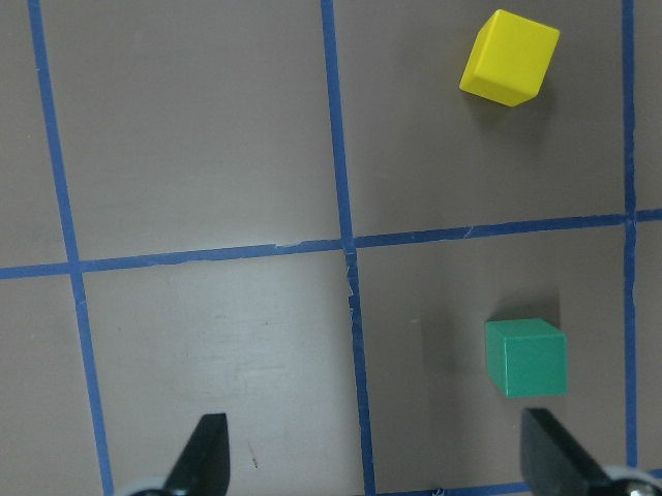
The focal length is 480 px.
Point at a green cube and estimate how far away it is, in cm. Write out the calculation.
Pixel: (527, 357)
Opposite edges: (486, 360), (567, 355)
Size in pixels = √((567 - 486)² + (360 - 355)²) = 81 px
Real size ≈ 6.4 cm
Distance = focal length × real size / size in pixels = 480 × 6.4 / 81 = 37.9 cm
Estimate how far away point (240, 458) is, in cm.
43.6
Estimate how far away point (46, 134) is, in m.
0.40
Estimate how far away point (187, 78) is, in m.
0.40
